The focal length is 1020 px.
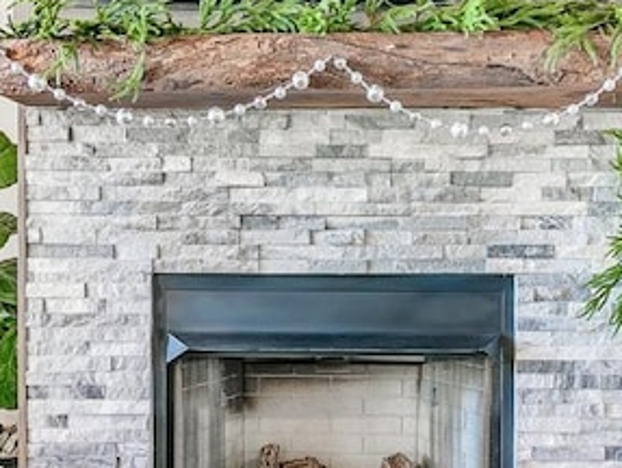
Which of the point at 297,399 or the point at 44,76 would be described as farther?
the point at 297,399

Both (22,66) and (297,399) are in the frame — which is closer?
(22,66)

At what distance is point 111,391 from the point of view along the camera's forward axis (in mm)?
2469

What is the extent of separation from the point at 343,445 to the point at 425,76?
107cm

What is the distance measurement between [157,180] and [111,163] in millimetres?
119

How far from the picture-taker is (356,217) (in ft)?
8.15

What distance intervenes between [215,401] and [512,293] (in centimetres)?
82

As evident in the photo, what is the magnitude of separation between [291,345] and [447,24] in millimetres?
831

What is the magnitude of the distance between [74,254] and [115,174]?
0.22 m

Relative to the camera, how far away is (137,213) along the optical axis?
2484 mm

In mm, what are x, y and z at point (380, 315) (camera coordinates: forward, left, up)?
(2461, -168, -199)

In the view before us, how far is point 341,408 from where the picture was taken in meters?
2.78

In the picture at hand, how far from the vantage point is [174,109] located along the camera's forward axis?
2485 mm

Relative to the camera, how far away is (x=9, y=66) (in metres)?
2.34

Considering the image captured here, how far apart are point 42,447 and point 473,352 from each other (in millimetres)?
1087

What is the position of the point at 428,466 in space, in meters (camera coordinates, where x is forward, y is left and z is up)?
(2.73, -0.32, -0.64)

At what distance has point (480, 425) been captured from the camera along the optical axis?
253cm

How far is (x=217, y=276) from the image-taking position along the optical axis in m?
2.49

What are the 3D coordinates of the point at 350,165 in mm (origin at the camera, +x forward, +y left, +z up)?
(2490, -94, 163)

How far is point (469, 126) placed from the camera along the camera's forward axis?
2.50m
